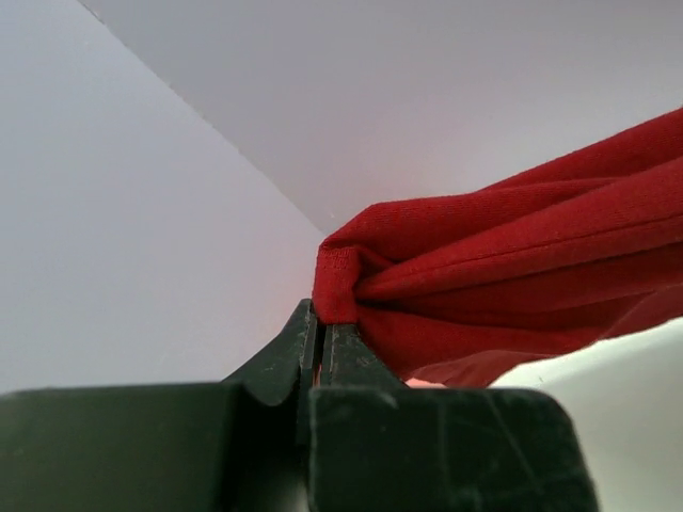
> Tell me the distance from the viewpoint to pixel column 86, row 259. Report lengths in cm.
around 38.7 cm
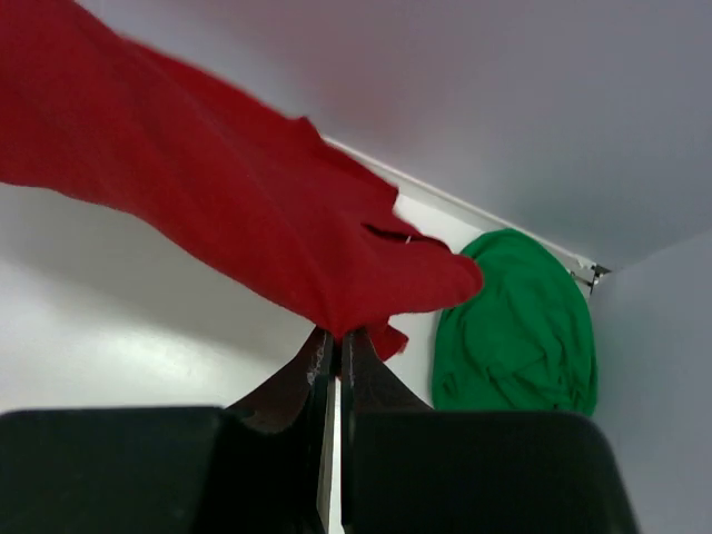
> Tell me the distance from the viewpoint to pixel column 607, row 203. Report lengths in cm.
around 54.1 cm
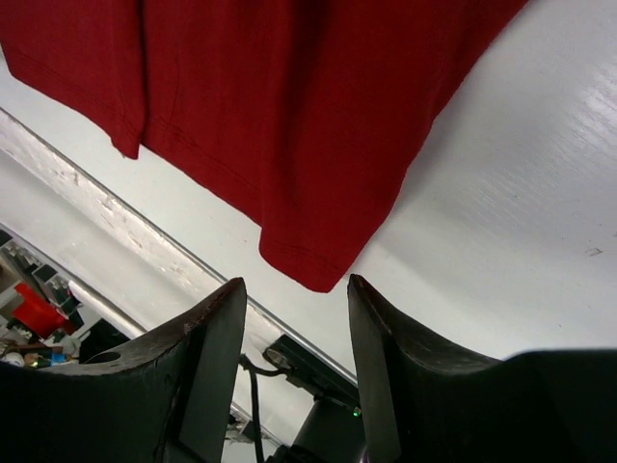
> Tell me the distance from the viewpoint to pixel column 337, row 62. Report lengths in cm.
around 13.5 cm
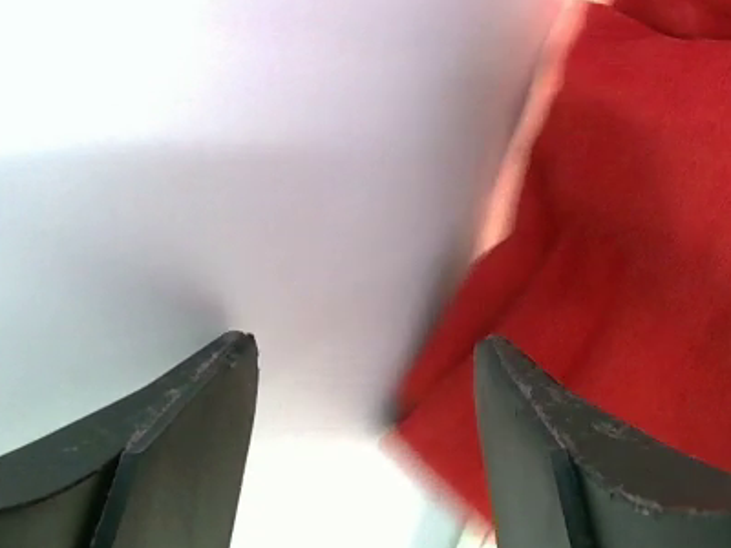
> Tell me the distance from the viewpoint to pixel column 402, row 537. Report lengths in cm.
around 29.5 cm
